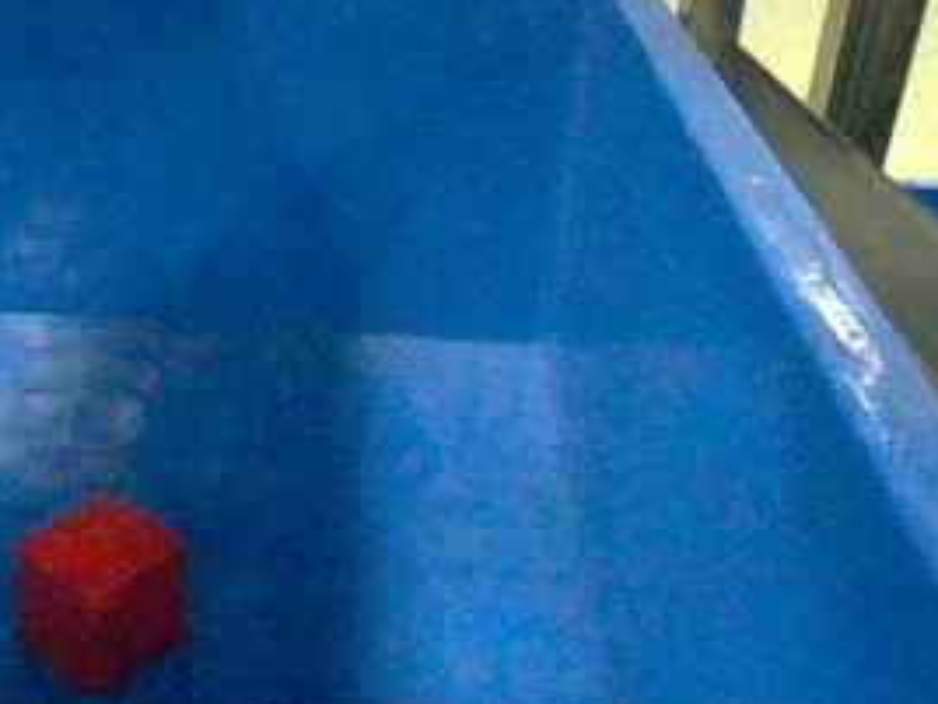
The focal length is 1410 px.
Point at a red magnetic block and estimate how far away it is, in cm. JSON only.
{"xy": [103, 565], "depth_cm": 39.1}
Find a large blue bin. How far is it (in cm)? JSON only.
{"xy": [631, 642], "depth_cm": 39.1}
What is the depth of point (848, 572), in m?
0.229
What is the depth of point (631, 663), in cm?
38.8
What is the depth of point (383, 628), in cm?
42.8
